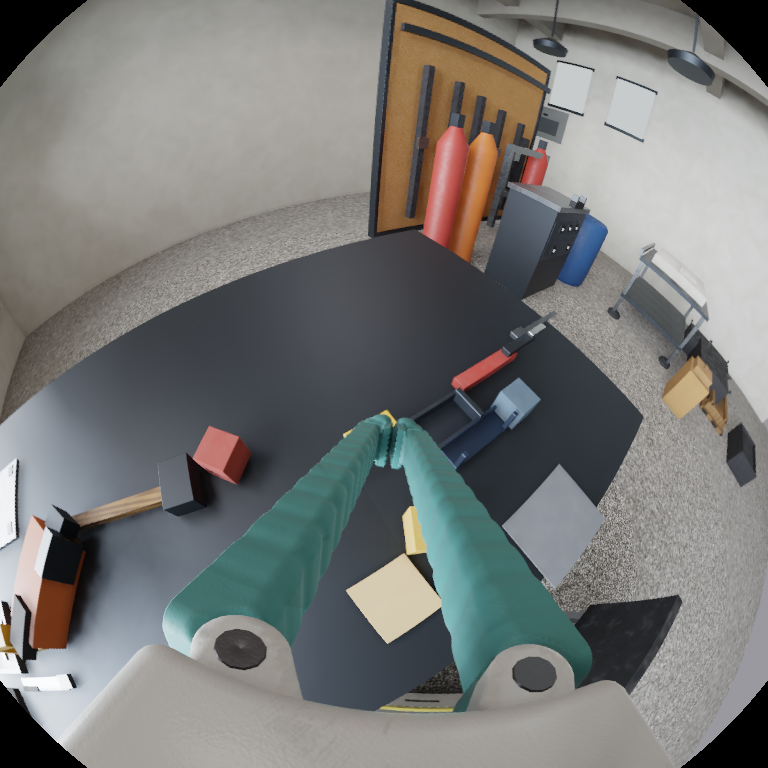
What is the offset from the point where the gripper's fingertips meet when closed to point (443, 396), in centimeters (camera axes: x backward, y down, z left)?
(-41.9, -2.7, -14.0)

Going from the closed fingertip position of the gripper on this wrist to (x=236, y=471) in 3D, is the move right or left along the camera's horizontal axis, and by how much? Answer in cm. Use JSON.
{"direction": "left", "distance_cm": 30.9}

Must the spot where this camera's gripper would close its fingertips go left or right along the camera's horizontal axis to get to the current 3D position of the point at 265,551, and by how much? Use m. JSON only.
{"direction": "left", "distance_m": 0.040}

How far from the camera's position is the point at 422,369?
0.76 meters

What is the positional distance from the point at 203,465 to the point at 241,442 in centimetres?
9.6

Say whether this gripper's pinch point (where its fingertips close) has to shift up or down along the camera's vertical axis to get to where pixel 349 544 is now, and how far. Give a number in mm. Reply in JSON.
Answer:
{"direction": "down", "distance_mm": 245}

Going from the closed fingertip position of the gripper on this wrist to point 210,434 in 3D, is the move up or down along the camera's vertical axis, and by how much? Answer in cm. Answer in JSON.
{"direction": "down", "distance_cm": 4.5}

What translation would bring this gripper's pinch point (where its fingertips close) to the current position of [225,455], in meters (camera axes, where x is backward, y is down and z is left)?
(-0.197, 0.080, 0.313)

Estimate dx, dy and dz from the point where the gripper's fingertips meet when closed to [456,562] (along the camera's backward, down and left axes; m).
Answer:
(0.213, 0.003, -0.017)

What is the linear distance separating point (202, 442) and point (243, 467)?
10.4cm

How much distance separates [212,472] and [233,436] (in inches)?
4.05

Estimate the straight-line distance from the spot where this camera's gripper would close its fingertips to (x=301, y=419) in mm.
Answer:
402

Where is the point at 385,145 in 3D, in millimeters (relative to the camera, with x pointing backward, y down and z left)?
(-1920, -2039, -13)

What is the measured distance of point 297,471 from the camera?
1.880 feet

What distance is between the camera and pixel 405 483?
57.7 cm

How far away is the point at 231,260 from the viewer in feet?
8.58

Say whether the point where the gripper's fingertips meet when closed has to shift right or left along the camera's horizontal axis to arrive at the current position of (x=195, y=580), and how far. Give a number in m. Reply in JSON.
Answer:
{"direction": "left", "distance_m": 0.051}

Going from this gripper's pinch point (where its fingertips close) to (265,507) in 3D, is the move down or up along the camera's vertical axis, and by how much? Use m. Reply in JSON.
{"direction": "down", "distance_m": 0.190}

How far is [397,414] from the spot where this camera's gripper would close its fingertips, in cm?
37.9

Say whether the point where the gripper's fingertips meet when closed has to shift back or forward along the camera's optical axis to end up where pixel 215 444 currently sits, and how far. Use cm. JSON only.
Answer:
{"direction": "forward", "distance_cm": 20.8}
